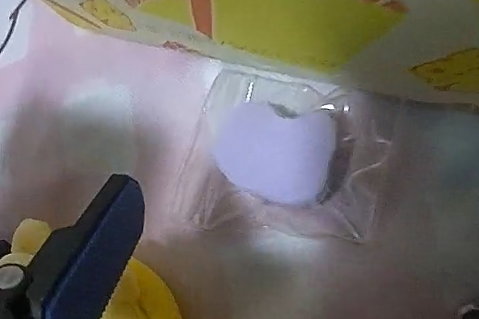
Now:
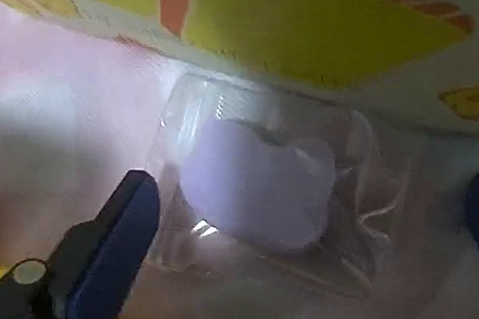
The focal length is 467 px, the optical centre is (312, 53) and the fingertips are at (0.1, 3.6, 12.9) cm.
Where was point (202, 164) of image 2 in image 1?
[234, 141]
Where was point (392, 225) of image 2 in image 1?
[380, 182]
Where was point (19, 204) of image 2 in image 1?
[85, 186]
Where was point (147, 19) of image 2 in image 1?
[186, 25]
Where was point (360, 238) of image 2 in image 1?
[355, 195]
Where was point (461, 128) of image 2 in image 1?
[441, 99]
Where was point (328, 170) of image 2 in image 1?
[330, 139]
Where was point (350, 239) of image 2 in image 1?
[347, 196]
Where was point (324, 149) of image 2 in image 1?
[327, 122]
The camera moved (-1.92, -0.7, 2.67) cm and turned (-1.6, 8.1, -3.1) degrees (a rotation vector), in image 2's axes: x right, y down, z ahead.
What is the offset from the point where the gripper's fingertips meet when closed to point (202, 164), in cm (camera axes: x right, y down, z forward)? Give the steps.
Same point in image 1: (234, 141)
Lens distortion: small
Without the rotation = (234, 141) rotated by (1.6, -8.1, 3.1) degrees = (160, 124)
Shift in x = 160 - 202 = -42 px
Pixels from centre = 160 - 312 = -152 px
Depth = (focal length * move right - pixels from centre * move ahead) / shift = (467 * (-1.92) - (-152) * 2.67) / (-42) = (-896.64 - (-405.84)) / (-42) = -490.8 / (-42) = 11.7 cm
Right of the camera ~ -2.9 cm
Down from the camera ~ 2.9 cm
From the fingertips = (right, down, depth) - fingertips = (-2.9, 2.9, 11.7) - (0.1, 3.6, 12.9) = (-3.0, -0.7, -1.2) cm
Between the fingers? maybe
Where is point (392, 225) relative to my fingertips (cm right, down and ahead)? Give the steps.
Same point in image 1: (380, 182)
Lens distortion: large, but it mostly cancels out here
Without the rotation = (380, 182) rotated by (1.6, -8.1, 3.1) degrees = (307, 169)
Shift in x = 307 - 392 = -85 px
Pixels from centre = 307 - 312 = -5 px
Depth = (focal length * move right - pixels from centre * move ahead) / shift = (467 * (-1.92) - (-5) * 2.67) / (-85) = (-896.64 - (-13.35)) / (-85) = -883.29 / (-85) = 10.4 cm
Right of the camera ~ 1.9 cm
Down from the camera ~ 4.1 cm
From the fingertips = (right, down, depth) - fingertips = (1.9, 4.1, 10.4) - (0.1, 3.6, 12.9) = (1.8, 0.5, -2.5) cm
Between the fingers? maybe
